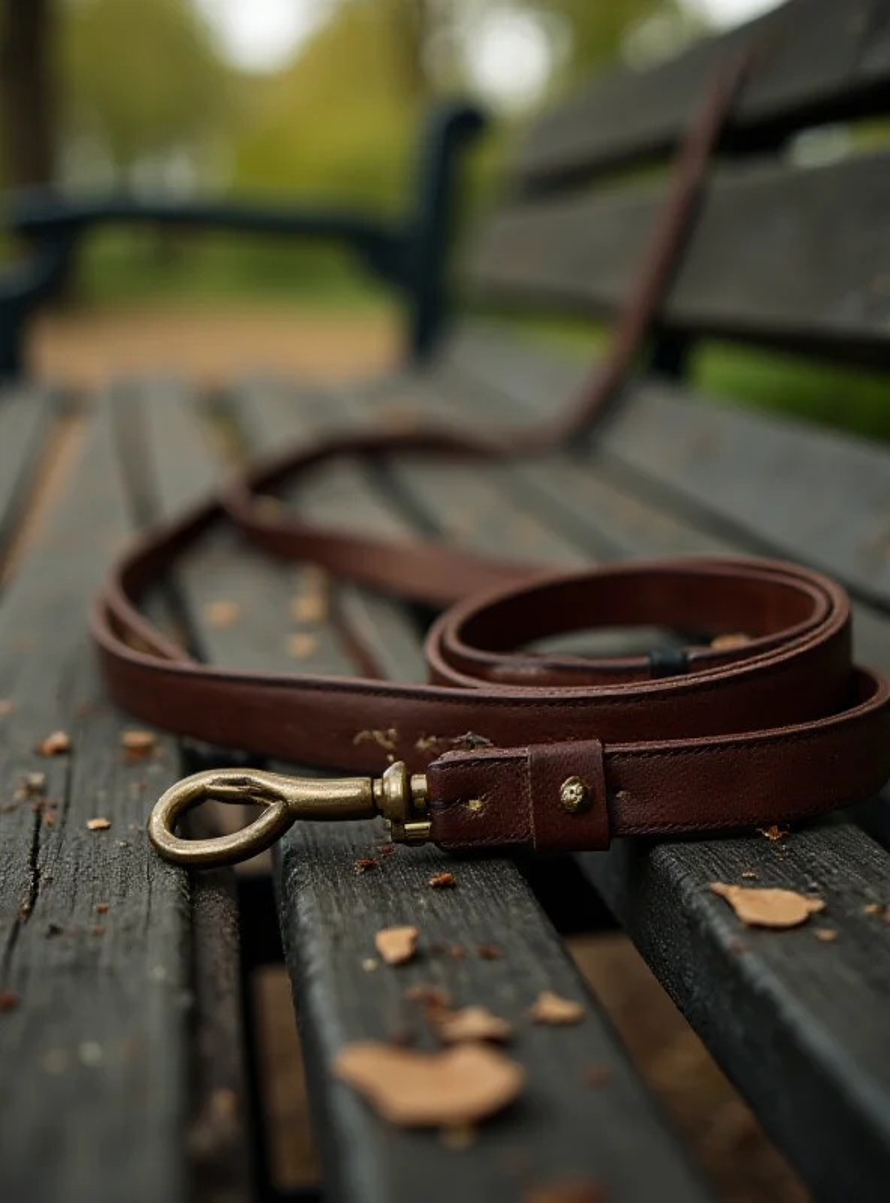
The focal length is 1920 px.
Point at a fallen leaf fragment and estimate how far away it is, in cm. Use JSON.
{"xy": [430, 1081], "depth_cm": 39.9}
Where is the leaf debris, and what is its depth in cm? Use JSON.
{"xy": [767, 906], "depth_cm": 46.5}
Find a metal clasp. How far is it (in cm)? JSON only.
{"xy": [284, 808], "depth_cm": 49.6}
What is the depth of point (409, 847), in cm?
51.7
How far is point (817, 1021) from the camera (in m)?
0.418
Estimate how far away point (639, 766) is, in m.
0.498
